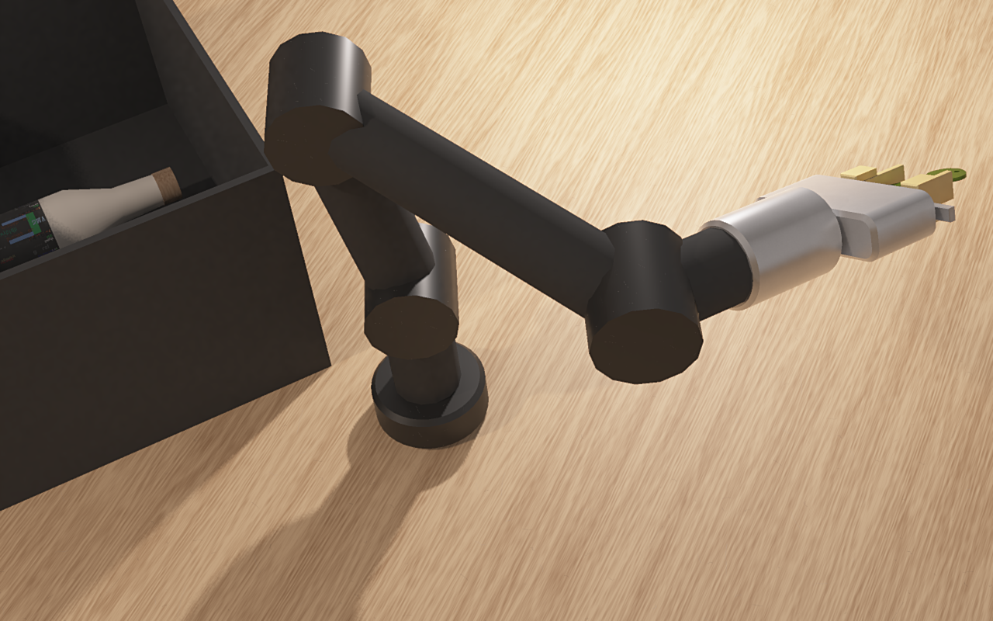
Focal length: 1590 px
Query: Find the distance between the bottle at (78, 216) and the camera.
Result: 1.37 metres
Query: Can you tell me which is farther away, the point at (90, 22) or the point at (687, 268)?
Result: the point at (90, 22)
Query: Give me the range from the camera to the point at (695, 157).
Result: 1.43 metres
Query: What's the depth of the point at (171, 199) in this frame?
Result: 1.41 metres
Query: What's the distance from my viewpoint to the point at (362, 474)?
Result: 1.22 metres
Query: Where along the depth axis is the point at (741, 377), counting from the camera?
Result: 1.25 metres
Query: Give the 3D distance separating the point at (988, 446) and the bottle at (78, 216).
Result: 0.77 metres
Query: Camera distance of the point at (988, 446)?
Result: 1.19 metres
